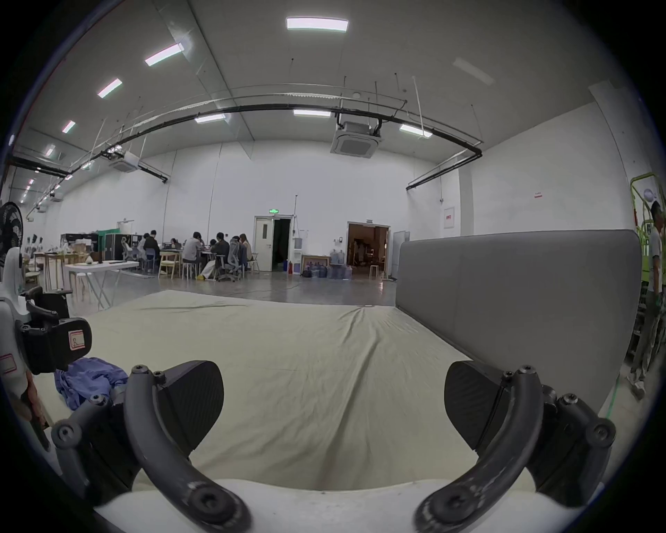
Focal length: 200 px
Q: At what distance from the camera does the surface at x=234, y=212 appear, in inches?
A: 264.5 in
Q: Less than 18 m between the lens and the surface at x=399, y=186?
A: yes
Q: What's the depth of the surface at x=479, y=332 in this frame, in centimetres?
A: 59.1 cm
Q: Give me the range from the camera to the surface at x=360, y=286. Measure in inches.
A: 220.9 in
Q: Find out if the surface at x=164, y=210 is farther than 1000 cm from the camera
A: no
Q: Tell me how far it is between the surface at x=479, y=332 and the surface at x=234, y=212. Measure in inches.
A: 308.4 in
